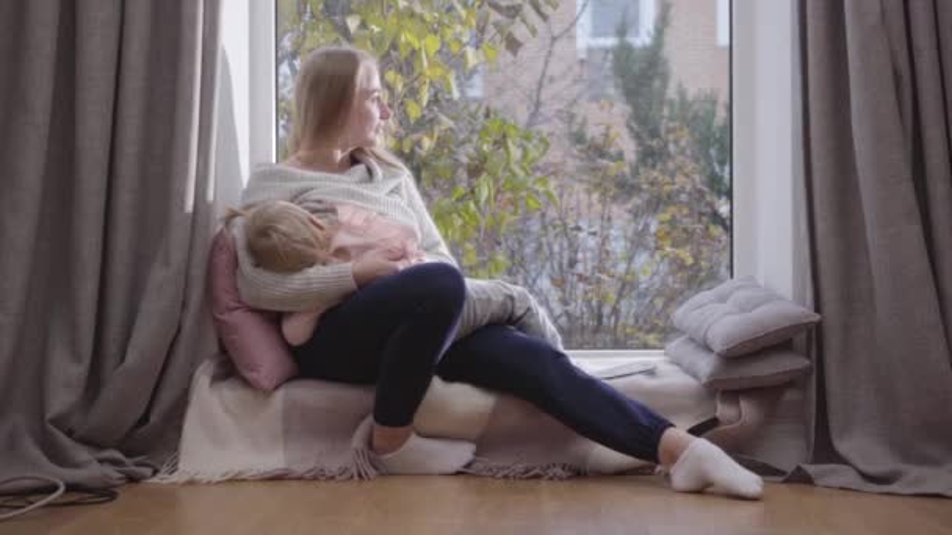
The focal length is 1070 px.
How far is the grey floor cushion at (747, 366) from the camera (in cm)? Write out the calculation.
Edges: (664, 351), (809, 369)
Physical span ≈ 32.0 cm
Span in pixels = sqrt((809 - 664)^2 + (369 - 351)^2) = 146 px
Distance = focal length * physical span / span in pixels = 1070 * 32.0 / 146 = 234.5 cm
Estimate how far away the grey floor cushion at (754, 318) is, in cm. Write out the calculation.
Edges: (672, 320), (819, 317)
Physical span ≈ 32.8 cm
Span in pixels = sqrt((819 - 672)^2 + (320 - 317)^2) = 147 px
Distance = focal length * physical span / span in pixels = 1070 * 32.8 / 147 = 238.7 cm
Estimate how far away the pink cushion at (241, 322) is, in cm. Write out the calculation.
Edges: (213, 238), (291, 379)
Physical span ≈ 35.7 cm
Span in pixels = sqrt((291 - 213)^2 + (379 - 238)^2) = 161 px
Distance = focal length * physical span / span in pixels = 1070 * 35.7 / 161 = 237.3 cm
